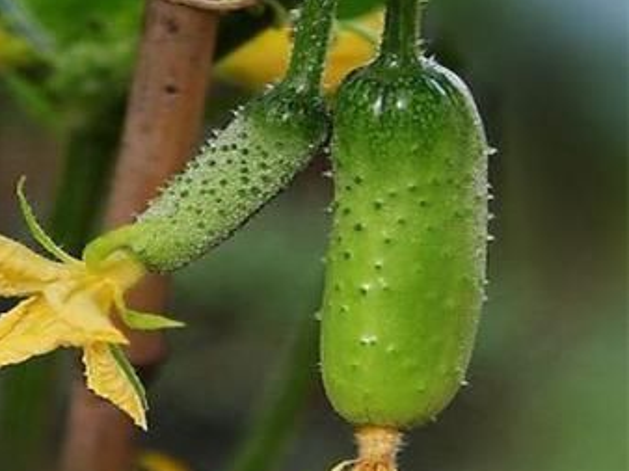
Q: How wide must the gripper open to fit around the large green cucumber at <404, 242>? Answer in mm.
A: 31 millimetres
Q: What is the real-world size of the large green cucumber at <404, 242> at its longest? Answer in mm.
A: 77 millimetres
Q: What's the distance between the flower petal at <10, 341> and the yellow cucumber flower at <43, 308>? Answer in mm.
A: 11 millimetres
